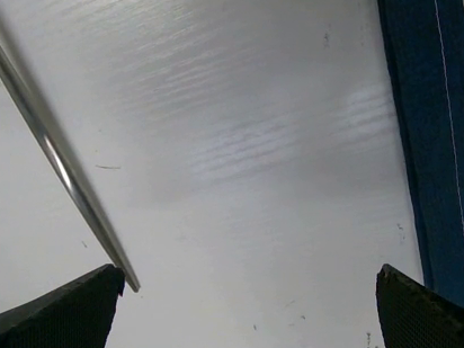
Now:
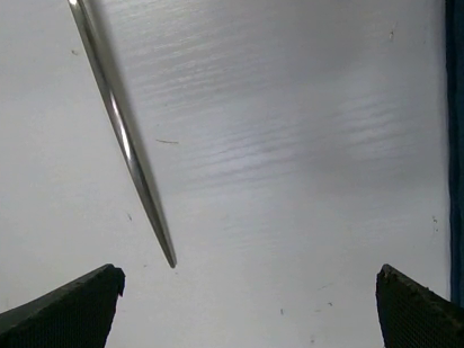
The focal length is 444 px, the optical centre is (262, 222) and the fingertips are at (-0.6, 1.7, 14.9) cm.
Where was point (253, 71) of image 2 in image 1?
[185, 89]
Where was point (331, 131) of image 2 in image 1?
[279, 143]
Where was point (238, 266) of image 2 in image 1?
[204, 286]
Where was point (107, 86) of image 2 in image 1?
[33, 116]
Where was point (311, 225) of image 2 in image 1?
[273, 240]
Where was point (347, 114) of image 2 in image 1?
[294, 125]
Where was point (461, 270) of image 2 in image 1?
[433, 277]
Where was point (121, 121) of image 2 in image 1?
[55, 151]
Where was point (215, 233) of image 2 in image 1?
[174, 255]
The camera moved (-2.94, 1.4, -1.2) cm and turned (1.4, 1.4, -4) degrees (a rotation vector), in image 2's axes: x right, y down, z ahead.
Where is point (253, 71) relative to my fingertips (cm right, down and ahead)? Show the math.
Same point in image 1: (185, 89)
Lens distortion: small
Corrected for the turn = (185, 89) rotated by (-1.4, -1.4, 4) degrees = (183, 95)
Parallax in x = 183 - 253 = -70 px
Pixels from centre = 183 - 262 = -79 px
Depth = (focal length * move right - pixels from centre * move ahead) / parallax = (444 * (-2.94) - (-79) * (-1.2)) / (-70) = (-1305.36 - 94.8) / (-70) = -1400.16 / (-70) = 20.0 cm
Right of the camera = (x - centre x) * depth / focal length = (253 - 262) * 20.0 / 444 = -0.4 cm
Down from the camera = (y - centre y) * depth / focal length = (71 - 222) * 20.0 / 444 = -6.8 cm
Offset = (right, down, depth) - fingertips = (-0.4, -6.8, 20.0) - (-0.6, 1.7, 14.9) = (0.2, -8.5, 5.1) cm
Would closing now pinch that exact spot? no
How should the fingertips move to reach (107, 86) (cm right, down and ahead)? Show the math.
Same point in image 1: (33, 116)
Lens distortion: small
Corrected for the turn = (33, 116) rotated by (-1.4, -1.4, 4) degrees = (28, 110)
Parallax in x = 28 - 107 = -79 px
Pixels from centre = 28 - 262 = -234 px
Depth = (focal length * move right - pixels from centre * move ahead) / parallax = (444 * (-2.94) - (-234) * (-1.2)) / (-79) = (-1305.36 - 280.8) / (-79) = -1586.16 / (-79) = 20.1 cm
Right of the camera = (x - centre x) * depth / focal length = (107 - 262) * 20.1 / 444 = -7.0 cm
Down from the camera = (y - centre y) * depth / focal length = (86 - 222) * 20.1 / 444 = -6.2 cm
Offset = (right, down, depth) - fingertips = (-7.0, -6.2, 20.1) - (-0.6, 1.7, 14.9) = (-6.4, -7.9, 5.2) cm
Would closing now pinch that exact spot? no
